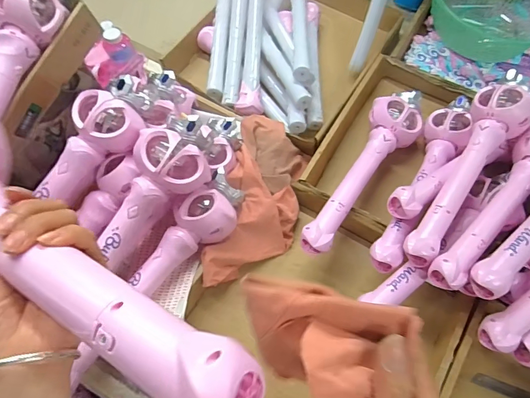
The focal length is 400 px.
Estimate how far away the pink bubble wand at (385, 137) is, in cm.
66.8
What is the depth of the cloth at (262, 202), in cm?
65.4
